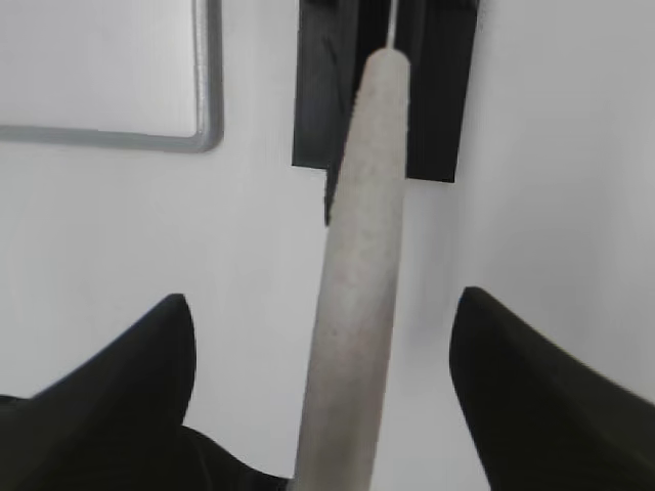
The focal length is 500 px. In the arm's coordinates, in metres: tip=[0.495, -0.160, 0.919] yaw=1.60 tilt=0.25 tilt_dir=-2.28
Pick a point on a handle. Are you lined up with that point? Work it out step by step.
Handle: pixel (357, 255)
Going straight down, the gripper lands at: (324, 331)
Error right in the picture ≈ 0.009 m
Error up in the picture ≈ 0.023 m
Picture right, in the arm's axes = (cos(yaw), sin(yaw)) = (cos(1.60), sin(1.60)) = (-0.029, 1.000)
Picture up, in the arm's axes = (-sin(yaw), cos(yaw)) = (-1.000, -0.029)
Move = error right · picture right + error up · picture up = 0.009 · (-0.029, 1.000) + 0.023 · (-1.000, -0.029) = (-0.023, 0.008) m
Target = tip + move = (0.495, -0.160) + (-0.023, 0.008) = (0.472, -0.152) m
Length of the move = √((-0.023)² + 0.008²) = 0.024 m
Lined up (within 0.02 m)? 0.024 ≥ 0.02, so no
